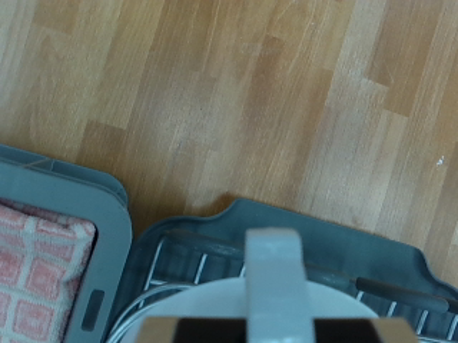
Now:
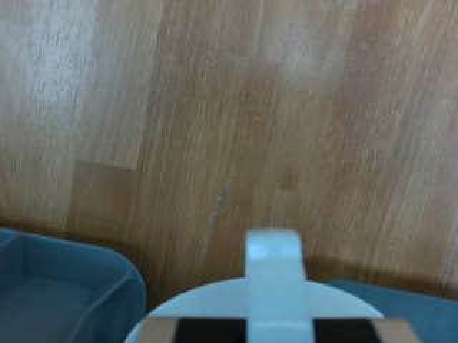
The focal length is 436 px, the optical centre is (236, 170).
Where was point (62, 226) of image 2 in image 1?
[72, 161]
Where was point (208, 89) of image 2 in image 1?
[174, 87]
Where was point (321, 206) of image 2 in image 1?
[233, 162]
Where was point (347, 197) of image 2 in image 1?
[248, 159]
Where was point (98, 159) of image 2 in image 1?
[102, 120]
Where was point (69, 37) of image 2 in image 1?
[94, 46]
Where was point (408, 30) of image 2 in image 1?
[284, 70]
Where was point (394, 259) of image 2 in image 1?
[271, 197]
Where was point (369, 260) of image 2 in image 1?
[258, 196]
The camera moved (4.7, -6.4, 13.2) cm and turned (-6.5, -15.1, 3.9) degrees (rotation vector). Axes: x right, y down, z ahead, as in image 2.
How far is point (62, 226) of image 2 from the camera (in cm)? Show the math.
Match in image 1: (72, 161)
Lens distortion: small
Corrected for the turn = (72, 161) rotated by (6.5, 15.1, -3.9) degrees = (191, 120)
Parallax in x = 191 - 62 = 129 px
Pixels from centre = 191 - 236 = -45 px
Depth = (focal length * move right - pixels from centre * move ahead) / parallax = (436 * 4.7 - (-45) * 13.2) / 129 = (2049.2 - (-594)) / 129 = 2643.2 / 129 = 20.5 cm
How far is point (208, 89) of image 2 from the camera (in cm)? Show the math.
Match in image 1: (174, 87)
Lens distortion: small
Corrected for the turn = (174, 87) rotated by (6.5, 15.1, -3.9) degrees = (282, 35)
Parallax in x = 282 - 208 = 74 px
Pixels from centre = 282 - 236 = 46 px
Depth = (focal length * move right - pixels from centre * move ahead) / parallax = (436 * 4.7 - 46 * 13.2) / 74 = (2049.2 - 607.2) / 74 = 1442 / 74 = 19.5 cm
